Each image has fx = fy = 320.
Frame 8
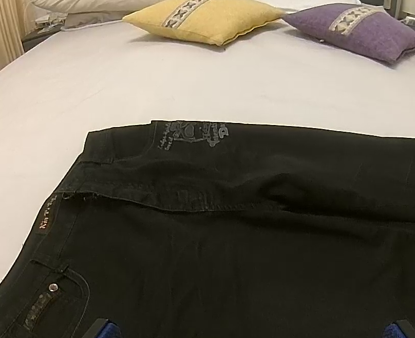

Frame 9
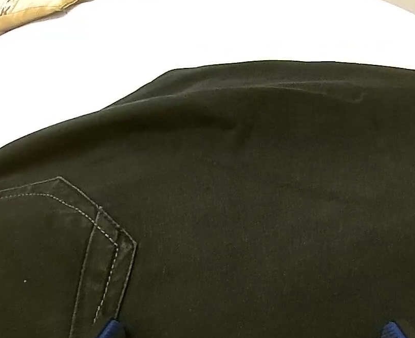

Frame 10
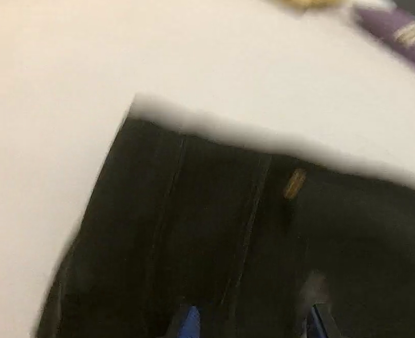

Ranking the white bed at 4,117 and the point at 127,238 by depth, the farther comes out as the white bed at 4,117.
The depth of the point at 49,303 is 17.2 centimeters.
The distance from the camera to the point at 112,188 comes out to 20.4 centimeters.
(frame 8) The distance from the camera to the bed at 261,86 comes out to 72.1 centimeters.
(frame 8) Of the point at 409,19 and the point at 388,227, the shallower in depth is the point at 388,227.
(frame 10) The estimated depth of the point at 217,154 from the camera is 24.4 centimeters.
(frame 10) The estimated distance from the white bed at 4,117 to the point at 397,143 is 52.2 centimeters.
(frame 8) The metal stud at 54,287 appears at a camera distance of 31.0 centimeters.
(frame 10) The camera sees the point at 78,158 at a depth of 26.2 centimeters.
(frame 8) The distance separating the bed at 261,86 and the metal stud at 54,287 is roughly 59.6 centimeters.
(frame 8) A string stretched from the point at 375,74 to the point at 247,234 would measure 72.8 centimeters.
